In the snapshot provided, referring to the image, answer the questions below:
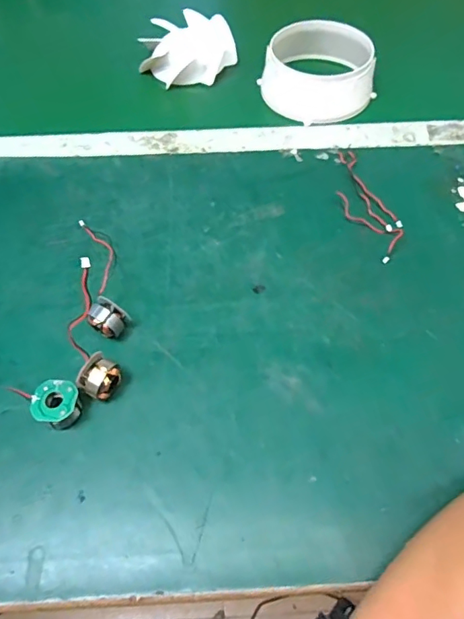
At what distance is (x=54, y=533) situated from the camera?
11.94 inches

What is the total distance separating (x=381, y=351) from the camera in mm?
372

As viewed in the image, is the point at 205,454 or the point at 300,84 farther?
the point at 300,84

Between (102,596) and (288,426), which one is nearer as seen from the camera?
(102,596)

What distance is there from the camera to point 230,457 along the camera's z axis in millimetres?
329

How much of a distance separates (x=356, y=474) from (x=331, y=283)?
6.16 inches

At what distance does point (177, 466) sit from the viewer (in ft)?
1.069

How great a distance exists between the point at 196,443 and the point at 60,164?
0.318 meters

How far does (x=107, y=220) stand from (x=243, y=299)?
0.496 feet

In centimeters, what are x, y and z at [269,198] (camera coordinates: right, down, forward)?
(3.6, -10.8, 46.3)

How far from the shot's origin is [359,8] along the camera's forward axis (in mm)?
844

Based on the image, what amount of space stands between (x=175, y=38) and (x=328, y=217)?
1.001 feet

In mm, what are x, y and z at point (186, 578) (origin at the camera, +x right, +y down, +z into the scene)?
(-28, 163, 290)

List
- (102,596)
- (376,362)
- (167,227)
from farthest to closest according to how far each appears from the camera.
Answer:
(167,227), (376,362), (102,596)

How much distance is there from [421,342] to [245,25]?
786 mm

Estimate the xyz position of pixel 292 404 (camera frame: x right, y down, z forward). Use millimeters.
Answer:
(44, 69, 349)

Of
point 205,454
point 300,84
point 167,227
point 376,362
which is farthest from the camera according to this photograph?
point 300,84

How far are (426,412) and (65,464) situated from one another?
25.6 cm

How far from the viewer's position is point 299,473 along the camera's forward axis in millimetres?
322

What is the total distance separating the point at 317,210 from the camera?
0.450 metres

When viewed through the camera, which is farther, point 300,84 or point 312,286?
point 300,84

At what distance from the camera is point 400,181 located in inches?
18.48

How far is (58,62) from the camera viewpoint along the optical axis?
950 mm
